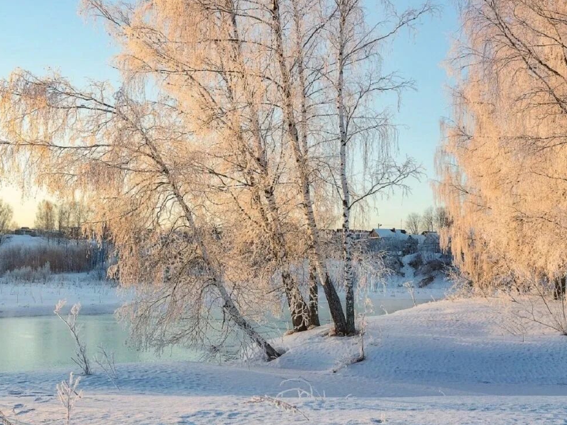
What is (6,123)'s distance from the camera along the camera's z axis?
27.1ft

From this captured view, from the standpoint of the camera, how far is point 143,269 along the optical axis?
8.56 meters

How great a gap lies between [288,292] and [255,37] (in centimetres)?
438

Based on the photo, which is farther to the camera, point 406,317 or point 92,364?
point 406,317

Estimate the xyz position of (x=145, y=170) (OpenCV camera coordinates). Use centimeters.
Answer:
(-210, -63, 808)

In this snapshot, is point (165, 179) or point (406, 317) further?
point (406, 317)

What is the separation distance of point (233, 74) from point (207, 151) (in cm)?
135

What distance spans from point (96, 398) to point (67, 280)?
29.4 metres

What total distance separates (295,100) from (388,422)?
6.39 meters

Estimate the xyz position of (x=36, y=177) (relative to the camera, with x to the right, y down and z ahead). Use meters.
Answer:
(-3.83, -0.54, 8.24)

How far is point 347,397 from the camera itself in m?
4.50

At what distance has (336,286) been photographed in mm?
9713

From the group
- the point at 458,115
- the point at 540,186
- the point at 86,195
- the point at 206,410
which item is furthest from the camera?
the point at 458,115

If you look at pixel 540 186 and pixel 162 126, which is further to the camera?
pixel 540 186

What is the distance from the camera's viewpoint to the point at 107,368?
24.1ft

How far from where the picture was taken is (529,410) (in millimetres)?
3551

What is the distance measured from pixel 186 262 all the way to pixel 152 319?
108 centimetres

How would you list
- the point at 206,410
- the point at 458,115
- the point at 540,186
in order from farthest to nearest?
the point at 458,115
the point at 540,186
the point at 206,410

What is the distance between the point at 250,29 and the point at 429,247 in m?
34.7

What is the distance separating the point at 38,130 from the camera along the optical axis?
840 centimetres

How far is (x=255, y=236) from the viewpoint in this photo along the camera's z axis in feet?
29.5

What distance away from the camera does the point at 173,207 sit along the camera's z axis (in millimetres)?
8406

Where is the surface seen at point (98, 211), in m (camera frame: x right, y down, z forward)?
(-2.93, -0.02, 8.44)
